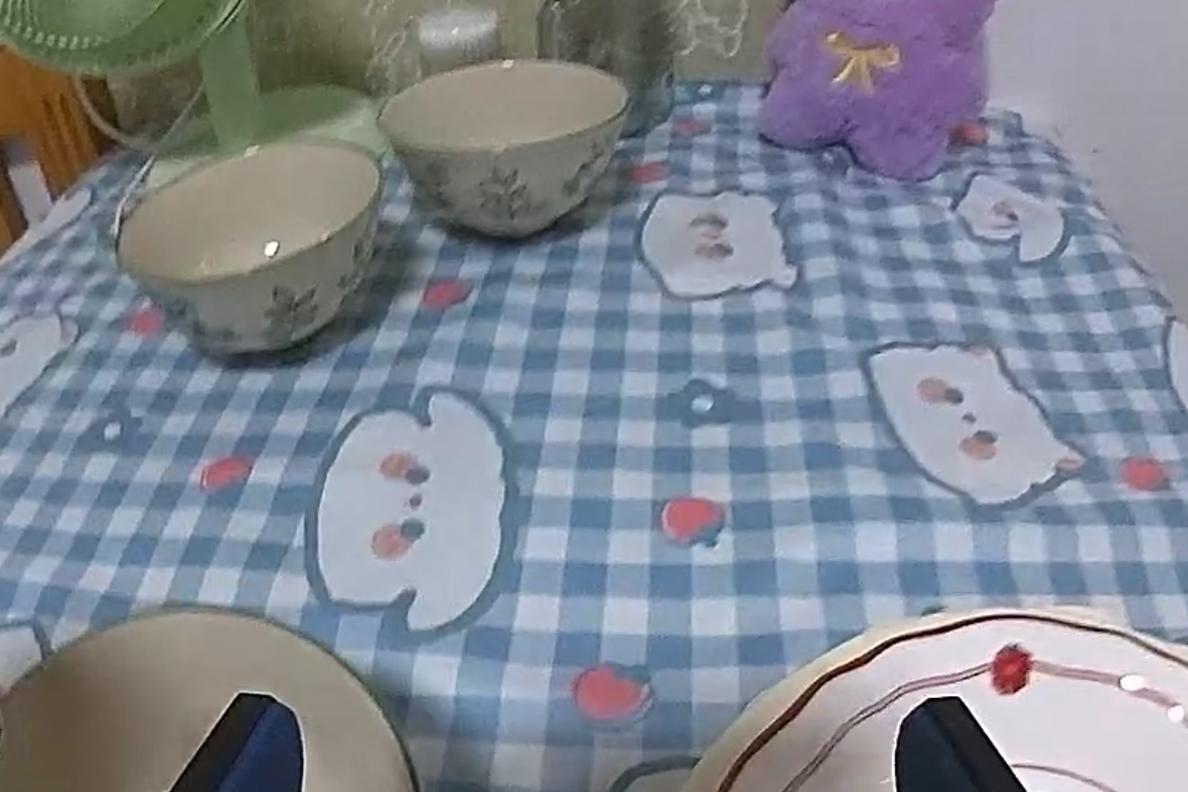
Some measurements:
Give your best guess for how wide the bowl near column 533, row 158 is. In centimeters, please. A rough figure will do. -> 10 cm
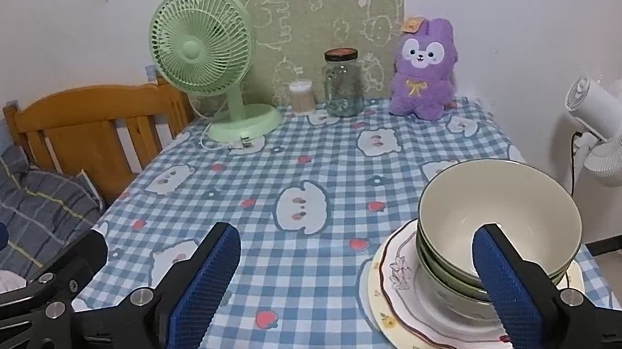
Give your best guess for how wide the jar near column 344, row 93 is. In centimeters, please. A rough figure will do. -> 8 cm
